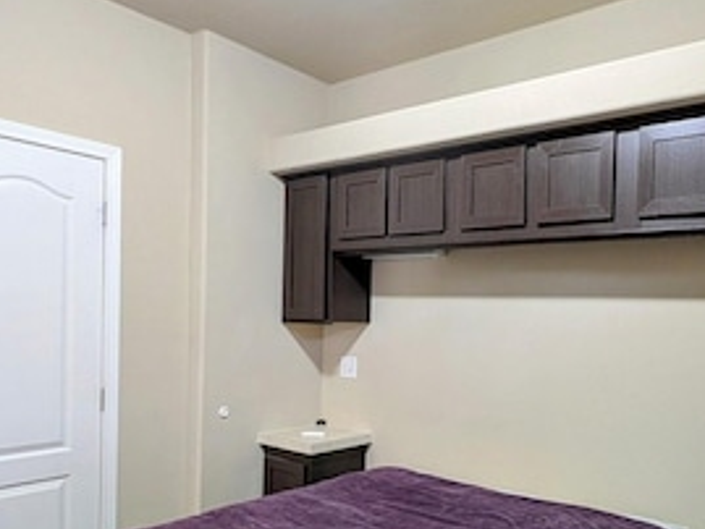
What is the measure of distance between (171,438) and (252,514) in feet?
3.36

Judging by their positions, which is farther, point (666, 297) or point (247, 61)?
point (247, 61)

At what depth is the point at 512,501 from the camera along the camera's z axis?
2.45 metres

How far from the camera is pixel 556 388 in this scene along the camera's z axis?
2694mm

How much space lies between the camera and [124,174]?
10.3ft

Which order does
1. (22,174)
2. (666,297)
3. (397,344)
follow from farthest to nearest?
(397,344) > (22,174) > (666,297)

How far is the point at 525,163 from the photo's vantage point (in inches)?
101

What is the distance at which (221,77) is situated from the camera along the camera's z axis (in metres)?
3.39

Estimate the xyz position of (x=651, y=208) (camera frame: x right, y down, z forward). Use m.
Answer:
(1.09, -0.20, 2.17)

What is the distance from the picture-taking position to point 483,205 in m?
2.70

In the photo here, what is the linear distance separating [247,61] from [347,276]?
1.21m

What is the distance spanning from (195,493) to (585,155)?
2427mm

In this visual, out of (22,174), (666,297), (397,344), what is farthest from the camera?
(397,344)

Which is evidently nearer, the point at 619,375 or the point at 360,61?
the point at 619,375

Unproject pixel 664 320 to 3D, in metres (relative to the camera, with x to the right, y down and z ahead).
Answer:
(1.28, 0.23, 2.39)

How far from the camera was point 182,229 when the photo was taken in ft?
10.9

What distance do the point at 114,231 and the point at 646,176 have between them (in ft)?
7.55

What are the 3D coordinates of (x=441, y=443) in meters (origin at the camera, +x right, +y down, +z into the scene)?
(0.48, 0.93, 3.11)

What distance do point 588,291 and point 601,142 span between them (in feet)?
2.15

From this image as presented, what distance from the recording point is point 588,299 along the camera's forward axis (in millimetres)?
2632

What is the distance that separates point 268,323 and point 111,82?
134 centimetres

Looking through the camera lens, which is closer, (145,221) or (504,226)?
(504,226)

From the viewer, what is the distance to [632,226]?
7.32 ft
